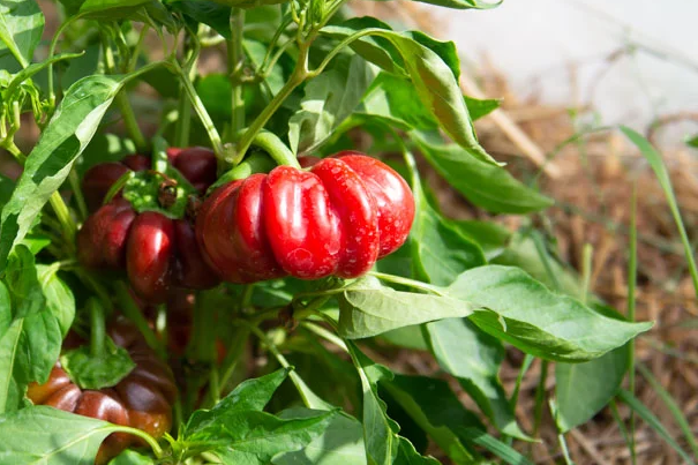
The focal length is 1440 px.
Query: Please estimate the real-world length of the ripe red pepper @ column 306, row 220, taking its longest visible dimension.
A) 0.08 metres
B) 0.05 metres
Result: A
